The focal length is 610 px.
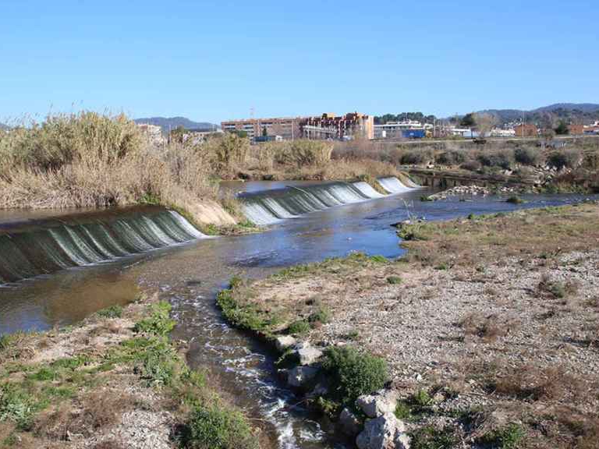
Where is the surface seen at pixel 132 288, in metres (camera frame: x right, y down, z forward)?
(-3.84, 1.48, 14.10)

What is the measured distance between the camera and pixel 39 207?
2255 cm

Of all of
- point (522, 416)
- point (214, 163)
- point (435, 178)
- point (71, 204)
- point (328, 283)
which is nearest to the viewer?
point (522, 416)

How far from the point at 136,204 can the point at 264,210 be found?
6412 millimetres

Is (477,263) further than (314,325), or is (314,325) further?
(477,263)

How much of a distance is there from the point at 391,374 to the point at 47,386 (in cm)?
449

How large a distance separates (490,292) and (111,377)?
774cm

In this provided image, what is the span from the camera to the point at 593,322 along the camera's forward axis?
1032 cm

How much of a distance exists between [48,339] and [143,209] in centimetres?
1263

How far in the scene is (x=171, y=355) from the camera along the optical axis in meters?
9.31

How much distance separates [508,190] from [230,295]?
34261mm

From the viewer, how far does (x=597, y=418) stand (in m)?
6.83

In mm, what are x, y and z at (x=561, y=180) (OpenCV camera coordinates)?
(18877, -3179, 44284)

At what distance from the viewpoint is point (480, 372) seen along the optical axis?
27.0 feet

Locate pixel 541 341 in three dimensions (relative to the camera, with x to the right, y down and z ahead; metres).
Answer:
(3.74, 1.80, 9.48)

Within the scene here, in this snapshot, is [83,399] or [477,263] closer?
[83,399]

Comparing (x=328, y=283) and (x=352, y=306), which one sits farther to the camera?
(x=328, y=283)

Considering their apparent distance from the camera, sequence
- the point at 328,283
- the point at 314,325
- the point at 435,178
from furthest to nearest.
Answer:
the point at 435,178
the point at 328,283
the point at 314,325

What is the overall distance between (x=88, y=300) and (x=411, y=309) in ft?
22.2

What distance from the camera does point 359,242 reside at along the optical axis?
69.4 ft

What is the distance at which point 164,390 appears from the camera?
7.92 m

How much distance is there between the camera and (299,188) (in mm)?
33344

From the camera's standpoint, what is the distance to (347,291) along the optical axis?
43.3ft
